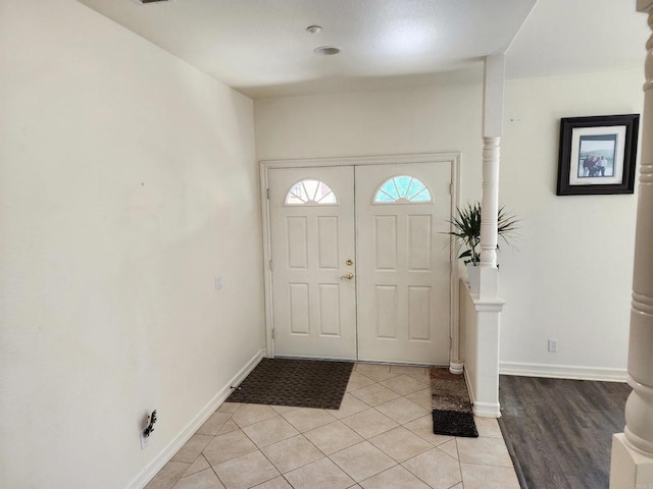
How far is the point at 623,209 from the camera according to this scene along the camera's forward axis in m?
3.50

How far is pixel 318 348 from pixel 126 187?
102 inches

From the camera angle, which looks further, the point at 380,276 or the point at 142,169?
the point at 380,276

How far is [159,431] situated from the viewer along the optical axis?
8.40 feet

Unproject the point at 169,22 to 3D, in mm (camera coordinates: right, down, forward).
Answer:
(-831, -1177, 2213)

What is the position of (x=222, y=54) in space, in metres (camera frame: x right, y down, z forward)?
(-0.67, -1.24, 2.72)

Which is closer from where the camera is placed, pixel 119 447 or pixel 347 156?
pixel 119 447

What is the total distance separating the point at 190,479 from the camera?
2.42 metres

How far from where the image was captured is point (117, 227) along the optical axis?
2.21 metres

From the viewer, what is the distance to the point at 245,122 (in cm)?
389

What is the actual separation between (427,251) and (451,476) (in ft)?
6.41

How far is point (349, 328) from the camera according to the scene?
13.5 ft

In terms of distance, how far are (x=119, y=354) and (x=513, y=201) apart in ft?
10.6

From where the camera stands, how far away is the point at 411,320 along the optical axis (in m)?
3.98

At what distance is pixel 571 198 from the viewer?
356cm

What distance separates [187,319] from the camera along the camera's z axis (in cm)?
288

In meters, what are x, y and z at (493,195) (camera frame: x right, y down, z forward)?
(1.19, -0.35, 2.96)

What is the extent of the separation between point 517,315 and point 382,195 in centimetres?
163

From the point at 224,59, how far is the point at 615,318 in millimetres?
3783

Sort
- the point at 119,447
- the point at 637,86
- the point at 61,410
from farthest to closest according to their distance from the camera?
the point at 637,86, the point at 119,447, the point at 61,410

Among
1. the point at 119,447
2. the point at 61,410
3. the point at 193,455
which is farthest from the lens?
the point at 193,455

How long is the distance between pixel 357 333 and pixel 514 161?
2.14 m
